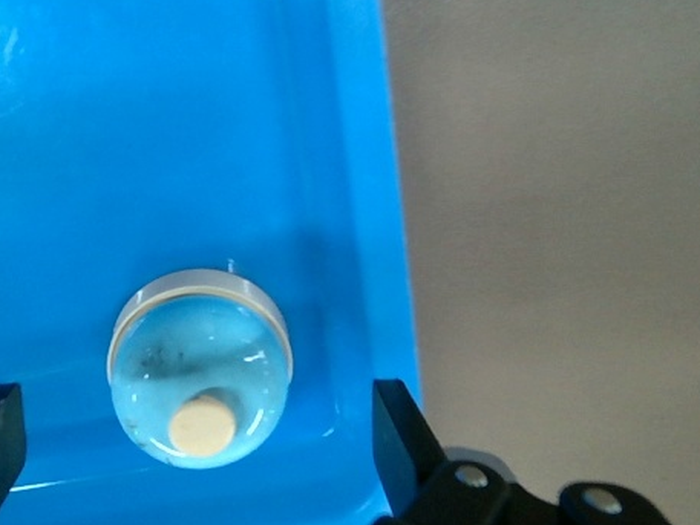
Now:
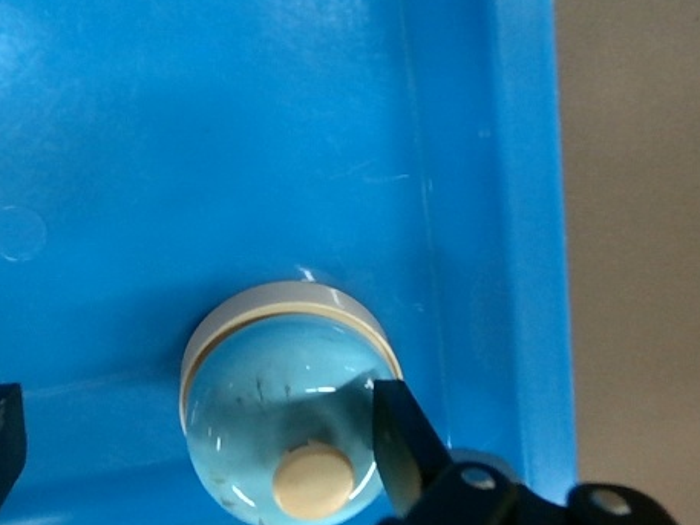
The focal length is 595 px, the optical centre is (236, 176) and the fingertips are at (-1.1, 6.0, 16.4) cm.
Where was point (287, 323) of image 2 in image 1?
[190, 302]
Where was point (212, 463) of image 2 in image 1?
[129, 412]
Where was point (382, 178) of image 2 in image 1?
[270, 178]
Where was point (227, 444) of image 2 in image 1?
[140, 398]
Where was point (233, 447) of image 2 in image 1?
[143, 400]
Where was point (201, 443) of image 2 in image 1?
[122, 397]
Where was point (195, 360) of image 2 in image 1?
[119, 332]
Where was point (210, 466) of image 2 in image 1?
[127, 415]
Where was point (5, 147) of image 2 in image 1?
out of view
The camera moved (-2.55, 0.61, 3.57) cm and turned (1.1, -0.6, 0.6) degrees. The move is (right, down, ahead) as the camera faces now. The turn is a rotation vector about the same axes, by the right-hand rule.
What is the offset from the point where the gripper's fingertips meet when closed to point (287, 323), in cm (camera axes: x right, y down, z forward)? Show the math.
In image 1: (190, 302)
Lens distortion: small
Without the rotation = (190, 302) rotated by (-1.1, 0.6, -0.6) degrees = (197, 314)
Parallax in x = 197 − 287 = -90 px
Pixels from centre = 197 − 236 = -39 px
Depth = (focal length × move right − pixels from centre × move ahead) ÷ parallax = (595 × (-2.55) − (-39) × 3.57) ÷ (-90) = (-1517.25 − (-139.23)) ÷ (-90) = -1378.02 ÷ (-90) = 15.3 cm
Right of the camera = (x − centre x) × depth ÷ focal length = (287 − 236) × 15.3 ÷ 595 = 1.3 cm
Down from the camera = (y − centre y) × depth ÷ focal length = (323 − 176) × 15.3 ÷ 595 = 3.8 cm
Offset = (right, down, depth) − fingertips = (1.3, 3.8, 15.3) − (-1.1, 6.0, 16.4) = (2.4, -2.2, -1.1) cm
Is that point where the fingertips would close? no
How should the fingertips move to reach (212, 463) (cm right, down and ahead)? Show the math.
In image 1: (129, 412)
Lens distortion: small
Without the rotation = (129, 412) rotated by (-1.1, 0.6, -0.6) degrees = (137, 426)
Parallax in x = 137 − 212 = -75 px
Pixels from centre = 137 − 236 = -99 px
Depth = (focal length × move right − pixels from centre × move ahead) ÷ parallax = (595 × (-2.55) − (-99) × 3.57) ÷ (-75) = (-1517.25 − (-353.43)) ÷ (-75) = -1163.82 ÷ (-75) = 15.5 cm
Right of the camera = (x − centre x) × depth ÷ focal length = (212 − 236) × 15.5 ÷ 595 = -0.6 cm
Down from the camera = (y − centre y) × depth ÷ focal length = (463 − 176) × 15.5 ÷ 595 = 7.5 cm
Offset = (right, down, depth) − fingertips = (-0.6, 7.5, 15.5) − (-1.1, 6.0, 16.4) = (0.5, 1.5, -0.9) cm
Is that point where the fingertips would close? maybe
